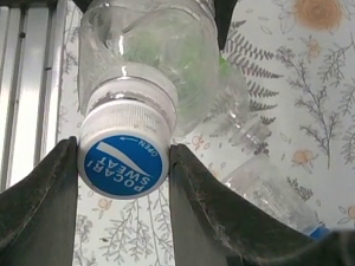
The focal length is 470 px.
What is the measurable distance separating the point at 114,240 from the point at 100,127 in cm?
6.2

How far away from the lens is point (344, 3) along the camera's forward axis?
47.3 cm

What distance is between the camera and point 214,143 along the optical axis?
1.394 feet

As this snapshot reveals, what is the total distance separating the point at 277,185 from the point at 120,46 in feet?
0.91

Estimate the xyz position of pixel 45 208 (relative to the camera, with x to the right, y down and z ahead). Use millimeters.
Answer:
(-26, 15, 91)

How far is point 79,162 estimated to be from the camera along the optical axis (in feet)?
0.47

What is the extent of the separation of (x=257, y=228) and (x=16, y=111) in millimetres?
396

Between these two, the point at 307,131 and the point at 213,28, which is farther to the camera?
the point at 307,131

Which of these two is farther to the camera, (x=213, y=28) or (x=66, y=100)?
(x=66, y=100)

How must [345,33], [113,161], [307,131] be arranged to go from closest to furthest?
[113,161] < [307,131] < [345,33]

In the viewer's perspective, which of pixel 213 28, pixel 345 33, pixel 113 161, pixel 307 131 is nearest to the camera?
pixel 113 161

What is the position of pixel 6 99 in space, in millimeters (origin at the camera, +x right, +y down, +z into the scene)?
(-165, -32, 434)

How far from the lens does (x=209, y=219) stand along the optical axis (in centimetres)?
8.8

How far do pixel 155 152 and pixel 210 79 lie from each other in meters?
0.06

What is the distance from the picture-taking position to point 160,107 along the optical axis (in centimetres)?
15.7

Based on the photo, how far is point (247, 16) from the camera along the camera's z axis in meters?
0.47

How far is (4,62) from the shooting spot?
0.45m

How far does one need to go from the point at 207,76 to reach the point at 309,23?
1.022 feet

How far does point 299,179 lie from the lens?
0.42 meters

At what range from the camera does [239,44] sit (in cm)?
45.7

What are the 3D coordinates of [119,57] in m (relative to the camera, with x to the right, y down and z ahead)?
(-0.022, -0.028, 0.169)

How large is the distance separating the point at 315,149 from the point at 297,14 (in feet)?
0.46
